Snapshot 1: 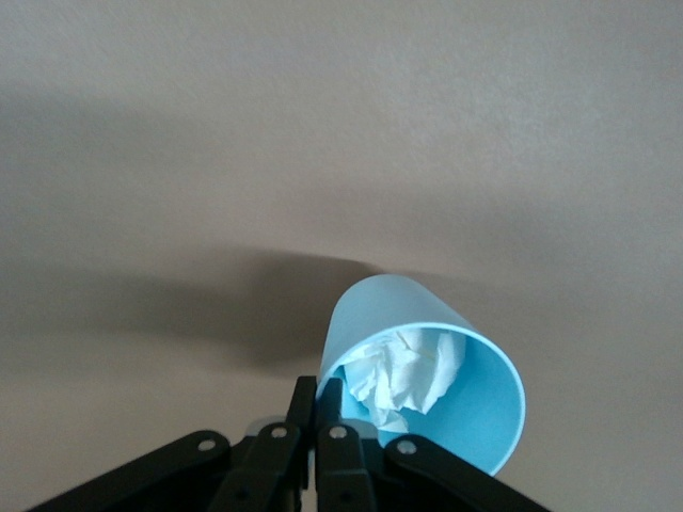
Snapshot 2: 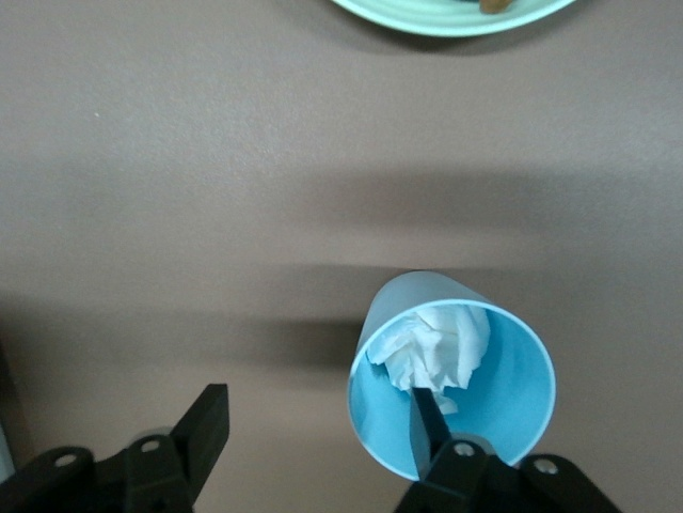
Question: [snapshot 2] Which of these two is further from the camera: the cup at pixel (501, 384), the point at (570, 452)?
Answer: point at (570, 452)

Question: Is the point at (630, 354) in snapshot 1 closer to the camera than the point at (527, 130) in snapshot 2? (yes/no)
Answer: No

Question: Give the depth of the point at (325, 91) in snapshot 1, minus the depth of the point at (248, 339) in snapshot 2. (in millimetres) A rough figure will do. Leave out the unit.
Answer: -43

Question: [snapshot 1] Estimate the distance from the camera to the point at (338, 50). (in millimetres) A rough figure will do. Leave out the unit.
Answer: 189

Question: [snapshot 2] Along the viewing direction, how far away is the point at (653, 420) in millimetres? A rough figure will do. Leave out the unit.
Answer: 240

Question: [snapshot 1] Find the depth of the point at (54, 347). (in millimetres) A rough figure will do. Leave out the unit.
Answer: 215

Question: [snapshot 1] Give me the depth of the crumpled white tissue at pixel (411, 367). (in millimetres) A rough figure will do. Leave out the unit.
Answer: 193

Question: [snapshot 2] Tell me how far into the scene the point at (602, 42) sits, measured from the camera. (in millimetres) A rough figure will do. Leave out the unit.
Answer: 198

